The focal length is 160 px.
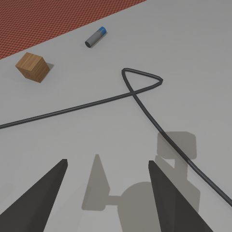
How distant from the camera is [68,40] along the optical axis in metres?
0.331

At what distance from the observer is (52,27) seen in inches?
60.51

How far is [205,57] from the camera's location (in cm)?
29.1

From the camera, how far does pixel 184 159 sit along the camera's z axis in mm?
213

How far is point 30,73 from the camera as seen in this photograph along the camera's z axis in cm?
26.7

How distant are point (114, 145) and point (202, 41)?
0.260m

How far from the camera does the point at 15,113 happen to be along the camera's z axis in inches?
10.34

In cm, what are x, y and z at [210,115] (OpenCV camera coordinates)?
(14.0, -0.1, 24.2)

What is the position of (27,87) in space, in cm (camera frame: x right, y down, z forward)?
(-15.6, -5.0, 28.5)

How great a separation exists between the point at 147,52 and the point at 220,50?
0.431 ft

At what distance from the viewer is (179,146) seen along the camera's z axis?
0.225m

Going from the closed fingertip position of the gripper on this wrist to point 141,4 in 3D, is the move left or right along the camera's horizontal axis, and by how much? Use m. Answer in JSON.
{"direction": "right", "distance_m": 0.067}

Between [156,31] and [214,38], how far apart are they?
0.110 metres

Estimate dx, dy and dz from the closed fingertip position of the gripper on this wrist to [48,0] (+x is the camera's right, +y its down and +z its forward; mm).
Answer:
(-716, -1280, 1586)

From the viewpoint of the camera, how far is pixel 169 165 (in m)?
0.214

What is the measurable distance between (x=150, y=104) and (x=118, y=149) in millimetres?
86

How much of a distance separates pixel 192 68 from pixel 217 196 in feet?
0.653

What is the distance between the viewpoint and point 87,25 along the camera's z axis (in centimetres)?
34.8

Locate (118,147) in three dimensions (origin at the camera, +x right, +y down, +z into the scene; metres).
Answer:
(0.004, 0.044, 0.229)

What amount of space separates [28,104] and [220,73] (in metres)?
0.327

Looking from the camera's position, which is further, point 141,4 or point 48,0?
point 48,0
